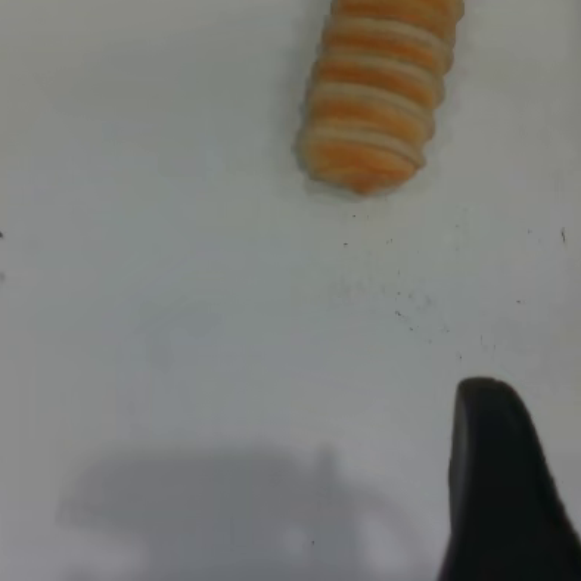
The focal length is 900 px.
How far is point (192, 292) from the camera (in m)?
0.430
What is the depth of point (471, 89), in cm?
46.3
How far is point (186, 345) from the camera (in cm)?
42.4
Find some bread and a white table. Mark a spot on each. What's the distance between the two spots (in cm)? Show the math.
Bread: at (387, 50), depth ≈ 42.6 cm
White table: at (114, 316), depth ≈ 42.5 cm
Gap across the image ≈ 17.9 cm
Depth gap = 42.6 - 42.5 = 0.1 cm
Distance = √(gap across the image² + depth gap²) = √(17.9² + 0.1²) = 17.9 cm
